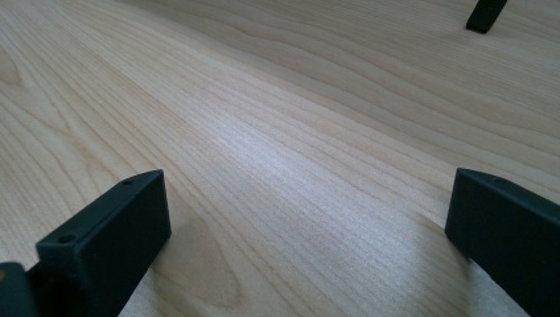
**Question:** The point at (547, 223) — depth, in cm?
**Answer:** The camera is 7.0 centimeters from the point at (547, 223).

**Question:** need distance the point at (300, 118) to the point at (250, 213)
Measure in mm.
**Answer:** About 69 millimeters, straight-line.

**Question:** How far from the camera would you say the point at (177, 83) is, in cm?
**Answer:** Close to 19.2 centimeters.

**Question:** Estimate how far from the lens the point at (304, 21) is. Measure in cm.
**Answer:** Looks like 24.9 centimeters.

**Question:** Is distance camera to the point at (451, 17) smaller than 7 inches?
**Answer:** no

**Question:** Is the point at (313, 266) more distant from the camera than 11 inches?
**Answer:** no

